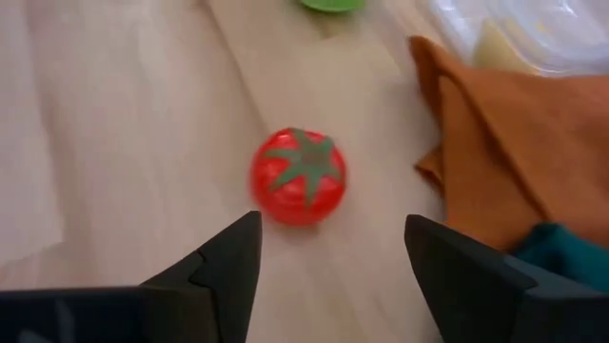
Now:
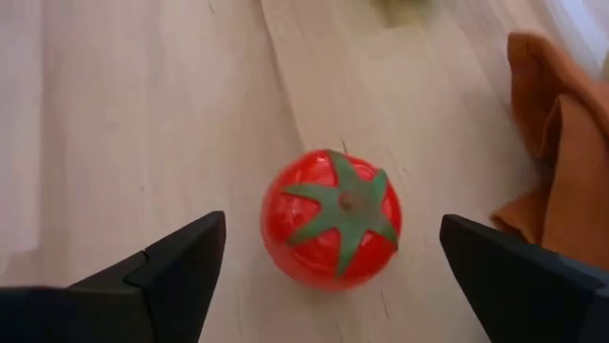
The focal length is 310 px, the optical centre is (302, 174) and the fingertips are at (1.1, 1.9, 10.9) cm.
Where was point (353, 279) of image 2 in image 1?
[319, 212]
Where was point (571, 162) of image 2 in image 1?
[451, 118]
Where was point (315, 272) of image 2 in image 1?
[292, 208]
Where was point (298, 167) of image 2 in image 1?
[269, 142]
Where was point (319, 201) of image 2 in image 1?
[288, 160]
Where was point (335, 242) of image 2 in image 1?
[302, 184]
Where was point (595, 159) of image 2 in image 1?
[463, 114]
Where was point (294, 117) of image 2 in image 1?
[258, 113]
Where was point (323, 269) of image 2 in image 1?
[297, 204]
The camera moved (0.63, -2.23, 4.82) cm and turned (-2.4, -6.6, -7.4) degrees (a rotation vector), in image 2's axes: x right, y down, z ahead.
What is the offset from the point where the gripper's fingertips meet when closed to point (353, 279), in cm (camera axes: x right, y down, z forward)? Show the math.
Match in image 1: (319, 212)
Lens distortion: small
With the camera's turn undone = (319, 212) rotated by (2.4, 6.6, 7.4) degrees = (351, 203)
Parallax in y = 203 - 279 = -76 px
Pixels from centre = 203 - 174 = 29 px
Depth = (focal length * move down - pixels from centre * move ahead) / parallax = (310 * (-2.23) - 29 * 4.82) / (-76) = (-691.3 - 139.78) / (-76) = -831.08 / (-76) = 10.9 cm
Right of the camera = (x - centre x) * depth / focal length = (353 - 302) * 10.9 / 310 = 1.8 cm
Down from the camera = (y - centre y) * depth / focal length = (279 - 174) * 10.9 / 310 = 3.7 cm
From the fingertips = (right, down, depth) - fingertips = (1.8, 3.7, 10.9) - (1.1, 1.9, 10.9) = (0.7, 1.8, 0.0) cm
Between the fingers? maybe
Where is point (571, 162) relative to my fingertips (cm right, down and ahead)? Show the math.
Match in image 1: (451, 118)
Lens distortion: small
With the camera's turn undone = (451, 118) rotated by (2.4, 6.6, 7.4) degrees = (507, 124)
Parallax in x = 507 - 571 = -64 px
Pixels from centre = 507 - 302 = 205 px
Depth = (focal length * move right - pixels from centre * move ahead) / parallax = (310 * 0.63 - 205 * 4.82) / (-64) = (195.3 - 988.1) / (-64) = -792.8 / (-64) = 12.4 cm
Right of the camera = (x - centre x) * depth / focal length = (571 - 302) * 12.4 / 310 = 10.8 cm
Down from the camera = (y - centre y) * depth / focal length = (162 - 174) * 12.4 / 310 = -0.5 cm
From the fingertips = (right, down, depth) - fingertips = (10.8, -0.5, 12.4) - (1.1, 1.9, 10.9) = (9.7, -2.4, 1.5) cm
Between the fingers? no
